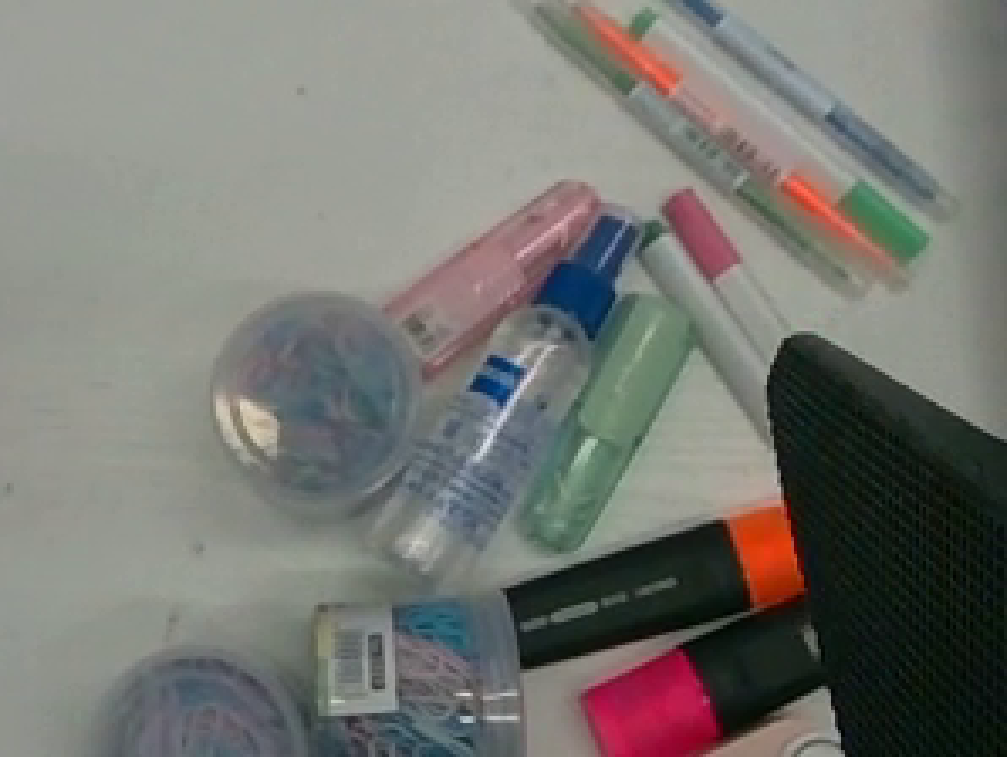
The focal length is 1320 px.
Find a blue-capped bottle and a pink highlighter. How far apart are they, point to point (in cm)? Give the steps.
Blue-capped bottle: at (468, 471), depth ≈ 38.3 cm
Pink highlighter: at (454, 309), depth ≈ 41.4 cm
Difference in the image plane ≈ 4.5 cm
Depth difference = 41.4 − 38.3 = 3.1 cm
Total distance = √(difference in the image plane² + depth difference²) = √(4.5² + 3.1²) = 5.5 cm
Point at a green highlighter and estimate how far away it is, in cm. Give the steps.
Pixel: (640, 353)
Edges: (544, 544), (665, 302)
Span in pixels = √((665 − 544)² + (544 − 302)²) = 271 px
Actual span ≈ 8.5 cm
Depth = focal length × actual span ÷ span in pixels = 1320 × 8.5 ÷ 271 = 41.4 cm
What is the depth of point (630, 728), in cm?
37.3
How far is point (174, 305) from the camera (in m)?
0.42
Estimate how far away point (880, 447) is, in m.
0.11
